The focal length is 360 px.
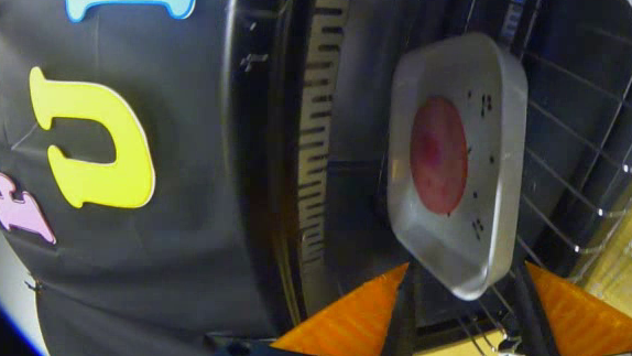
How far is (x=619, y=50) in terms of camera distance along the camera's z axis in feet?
0.344

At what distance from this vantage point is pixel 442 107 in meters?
0.193

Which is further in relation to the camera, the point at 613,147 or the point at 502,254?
the point at 502,254

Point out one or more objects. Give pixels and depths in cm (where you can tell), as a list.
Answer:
- white square plate (461, 77): 16.9 cm
- wire rack (605, 127)

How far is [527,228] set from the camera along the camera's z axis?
183mm

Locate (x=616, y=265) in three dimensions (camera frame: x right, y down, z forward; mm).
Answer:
(170, 72, 153)

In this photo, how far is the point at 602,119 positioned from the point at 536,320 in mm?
113

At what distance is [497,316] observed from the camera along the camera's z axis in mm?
200

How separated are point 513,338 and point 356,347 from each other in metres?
0.142

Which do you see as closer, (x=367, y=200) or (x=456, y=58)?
(x=456, y=58)

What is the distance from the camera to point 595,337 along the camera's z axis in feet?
0.230

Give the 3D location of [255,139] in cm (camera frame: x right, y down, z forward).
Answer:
(-1.8, -1.2, 10.2)

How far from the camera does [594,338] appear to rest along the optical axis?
7.0cm

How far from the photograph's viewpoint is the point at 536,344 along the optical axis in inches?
3.21

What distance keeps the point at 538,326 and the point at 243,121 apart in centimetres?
11.2

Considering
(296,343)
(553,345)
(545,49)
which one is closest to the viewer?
(553,345)

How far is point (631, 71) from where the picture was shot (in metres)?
0.100

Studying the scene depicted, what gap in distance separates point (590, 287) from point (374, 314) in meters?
0.168
